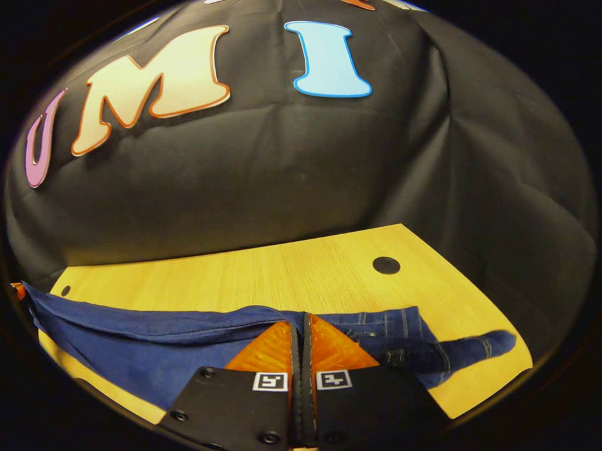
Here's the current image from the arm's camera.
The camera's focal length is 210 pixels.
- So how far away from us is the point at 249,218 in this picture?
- Approximately 403 millimeters.
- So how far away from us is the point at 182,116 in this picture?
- Approximately 262 millimeters.
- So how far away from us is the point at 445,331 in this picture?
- Approximately 201 millimeters.
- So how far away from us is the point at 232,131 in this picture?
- Approximately 307 millimeters.
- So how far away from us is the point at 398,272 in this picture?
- Approximately 342 millimeters.
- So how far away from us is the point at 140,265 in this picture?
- Approximately 367 millimeters.
